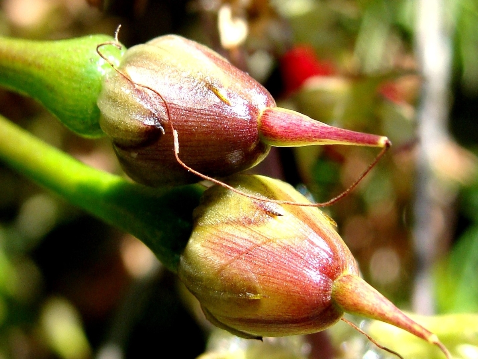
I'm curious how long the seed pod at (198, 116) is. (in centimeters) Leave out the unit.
2.2
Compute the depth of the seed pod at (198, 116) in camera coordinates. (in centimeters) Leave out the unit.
6.7
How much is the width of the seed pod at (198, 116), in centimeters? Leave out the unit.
1.0
